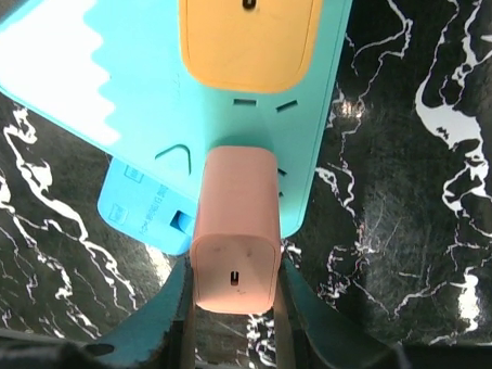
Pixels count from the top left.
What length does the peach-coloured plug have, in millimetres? About 56 mm.
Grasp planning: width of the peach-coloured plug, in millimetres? Close to 24 mm.
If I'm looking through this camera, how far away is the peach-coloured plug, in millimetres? 123 mm.
